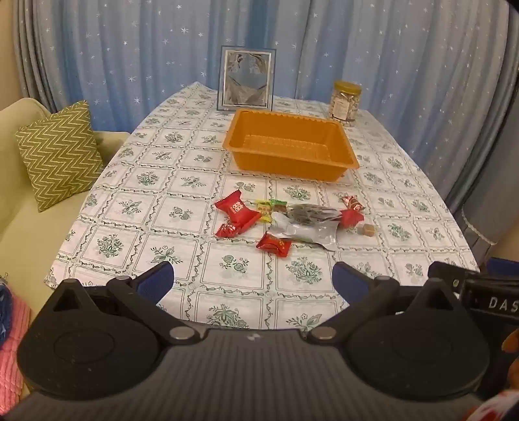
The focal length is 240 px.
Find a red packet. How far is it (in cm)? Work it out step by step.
Location: (269, 243)
Edge pixels: (260, 239), (288, 249)
Size in pixels = sqrt((288 - 260)^2 + (249 - 239)^2) = 30 px
True size: about 4.5 cm
Depth = focal length * true size / size in pixels = 240 * 4.5 / 30 = 36.0 cm
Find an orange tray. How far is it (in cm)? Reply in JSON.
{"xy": [301, 146], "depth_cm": 60.3}
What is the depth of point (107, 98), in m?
1.003
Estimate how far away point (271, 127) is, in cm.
60.9
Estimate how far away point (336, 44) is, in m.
0.816
